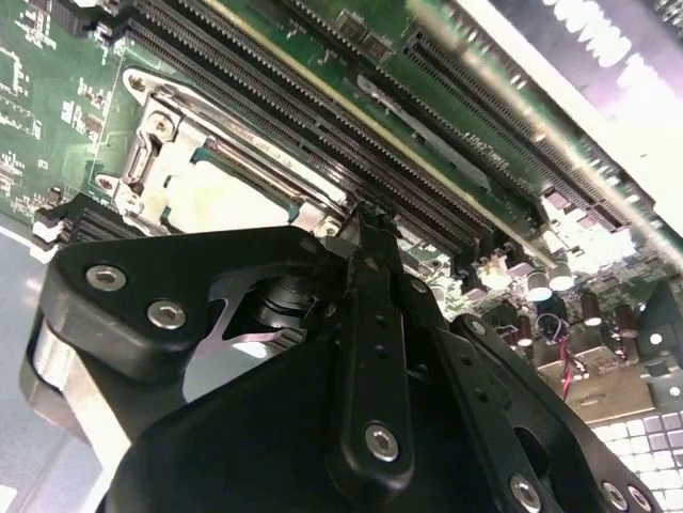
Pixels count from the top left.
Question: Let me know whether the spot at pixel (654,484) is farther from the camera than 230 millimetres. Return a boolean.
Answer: False

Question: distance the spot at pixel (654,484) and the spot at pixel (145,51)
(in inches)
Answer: 8.7

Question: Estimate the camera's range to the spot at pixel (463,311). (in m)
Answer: 0.191

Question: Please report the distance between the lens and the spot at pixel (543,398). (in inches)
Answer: 3.9

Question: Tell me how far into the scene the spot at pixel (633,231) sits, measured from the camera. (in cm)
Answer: 14.3

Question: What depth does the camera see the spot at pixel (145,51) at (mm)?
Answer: 129

